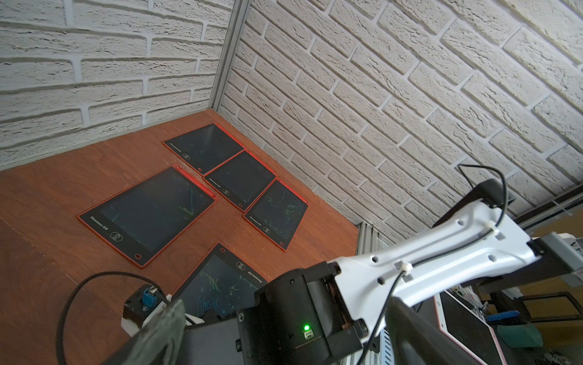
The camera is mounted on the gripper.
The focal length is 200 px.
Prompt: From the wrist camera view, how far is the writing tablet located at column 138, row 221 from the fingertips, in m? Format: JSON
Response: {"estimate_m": 0.423}

